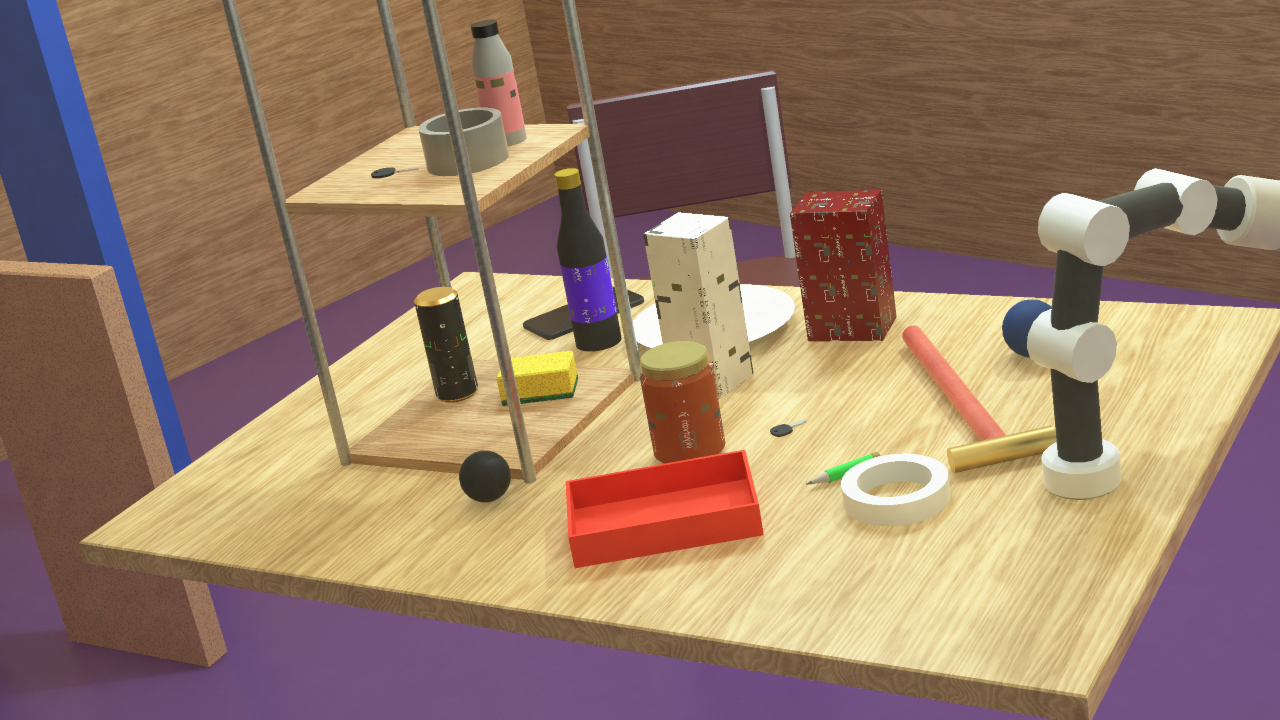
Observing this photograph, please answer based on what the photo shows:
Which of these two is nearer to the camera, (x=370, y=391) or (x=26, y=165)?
(x=370, y=391)

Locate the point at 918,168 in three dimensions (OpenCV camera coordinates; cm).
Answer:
(73.3, -50.4, 493.1)

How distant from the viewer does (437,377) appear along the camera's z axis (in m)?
2.267

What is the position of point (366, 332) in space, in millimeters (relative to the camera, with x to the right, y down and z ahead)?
(-753, -76, 5154)

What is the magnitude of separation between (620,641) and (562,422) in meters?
0.447

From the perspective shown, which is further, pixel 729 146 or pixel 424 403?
pixel 729 146

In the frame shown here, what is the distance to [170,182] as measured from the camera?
4.970m

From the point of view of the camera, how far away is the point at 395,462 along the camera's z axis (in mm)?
2164

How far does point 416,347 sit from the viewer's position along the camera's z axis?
2.499 m

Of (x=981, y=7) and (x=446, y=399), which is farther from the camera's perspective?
(x=981, y=7)

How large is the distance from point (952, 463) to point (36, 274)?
2.046 meters

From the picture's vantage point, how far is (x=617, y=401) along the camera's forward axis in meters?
2.234

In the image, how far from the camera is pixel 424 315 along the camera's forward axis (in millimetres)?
2233

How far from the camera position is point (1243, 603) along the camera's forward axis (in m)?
3.255

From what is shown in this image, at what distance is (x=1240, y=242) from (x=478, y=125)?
818 mm

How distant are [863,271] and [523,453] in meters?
0.480

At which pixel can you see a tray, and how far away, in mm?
(662, 509), 1959 mm

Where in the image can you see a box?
[844,265]

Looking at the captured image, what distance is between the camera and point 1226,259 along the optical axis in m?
4.397
